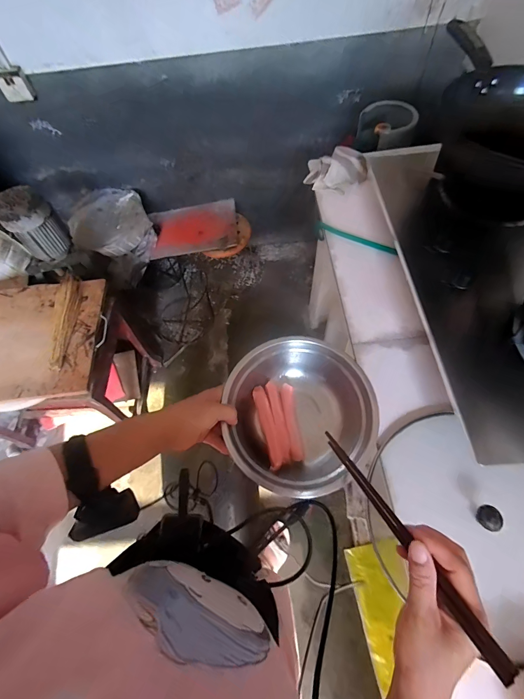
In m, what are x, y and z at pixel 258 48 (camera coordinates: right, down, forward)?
(-0.012, -1.034, 1.091)

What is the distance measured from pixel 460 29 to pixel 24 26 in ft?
4.114

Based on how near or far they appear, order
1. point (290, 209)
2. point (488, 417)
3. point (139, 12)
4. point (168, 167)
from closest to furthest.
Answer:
point (488, 417) < point (139, 12) < point (168, 167) < point (290, 209)

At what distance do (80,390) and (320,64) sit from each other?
136.4cm

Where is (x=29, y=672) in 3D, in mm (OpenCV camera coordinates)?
(-132, 183, 192)

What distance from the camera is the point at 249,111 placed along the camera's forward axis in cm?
126.8

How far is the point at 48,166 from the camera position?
1340mm

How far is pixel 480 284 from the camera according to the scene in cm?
76.3

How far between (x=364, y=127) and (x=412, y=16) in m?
0.350

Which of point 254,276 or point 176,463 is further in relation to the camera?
point 254,276

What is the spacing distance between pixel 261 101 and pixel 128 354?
1.123 meters

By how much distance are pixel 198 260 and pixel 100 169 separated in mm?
594

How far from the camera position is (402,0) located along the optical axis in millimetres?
1018

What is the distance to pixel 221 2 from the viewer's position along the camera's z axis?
0.973 m

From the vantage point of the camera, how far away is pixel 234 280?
1.699 m

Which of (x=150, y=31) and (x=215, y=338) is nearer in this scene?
(x=150, y=31)

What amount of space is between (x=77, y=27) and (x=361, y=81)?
3.189ft

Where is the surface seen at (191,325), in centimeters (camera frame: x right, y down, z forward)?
(-34.4, -11.9, 159.1)

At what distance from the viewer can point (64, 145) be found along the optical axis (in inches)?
50.97

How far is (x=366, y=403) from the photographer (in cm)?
45.7

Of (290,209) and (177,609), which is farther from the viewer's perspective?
(290,209)

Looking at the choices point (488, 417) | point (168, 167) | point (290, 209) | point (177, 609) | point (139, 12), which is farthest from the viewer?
point (290, 209)

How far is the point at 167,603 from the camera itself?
1.009ft
